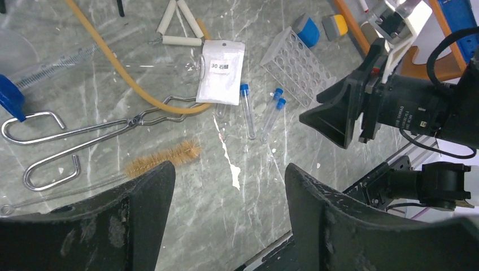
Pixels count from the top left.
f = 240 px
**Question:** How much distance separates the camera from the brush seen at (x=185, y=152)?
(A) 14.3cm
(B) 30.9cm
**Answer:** B

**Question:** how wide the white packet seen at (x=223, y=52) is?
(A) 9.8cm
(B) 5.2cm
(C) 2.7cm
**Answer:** B

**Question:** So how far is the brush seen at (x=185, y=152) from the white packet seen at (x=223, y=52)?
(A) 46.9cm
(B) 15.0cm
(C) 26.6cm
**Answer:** B

